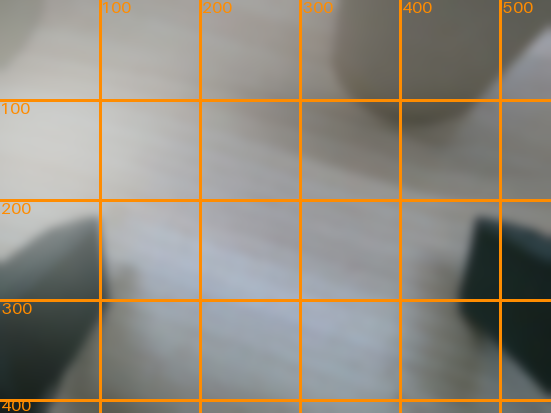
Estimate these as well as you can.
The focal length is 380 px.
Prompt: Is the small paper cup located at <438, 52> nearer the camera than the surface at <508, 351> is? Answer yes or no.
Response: no

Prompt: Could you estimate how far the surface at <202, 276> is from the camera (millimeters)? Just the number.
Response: 102

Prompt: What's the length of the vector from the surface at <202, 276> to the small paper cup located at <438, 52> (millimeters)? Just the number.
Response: 85

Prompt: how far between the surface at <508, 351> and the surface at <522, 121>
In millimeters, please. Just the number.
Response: 87

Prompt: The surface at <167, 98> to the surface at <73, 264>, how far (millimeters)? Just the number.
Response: 76

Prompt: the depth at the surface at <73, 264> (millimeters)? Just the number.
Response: 69

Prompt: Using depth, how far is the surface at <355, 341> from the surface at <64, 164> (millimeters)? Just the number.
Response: 101

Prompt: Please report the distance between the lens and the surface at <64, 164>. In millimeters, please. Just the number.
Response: 114

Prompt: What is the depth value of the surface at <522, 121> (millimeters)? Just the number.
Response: 131

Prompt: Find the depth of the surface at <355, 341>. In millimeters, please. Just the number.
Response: 97

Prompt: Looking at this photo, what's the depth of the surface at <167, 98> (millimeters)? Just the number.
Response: 128

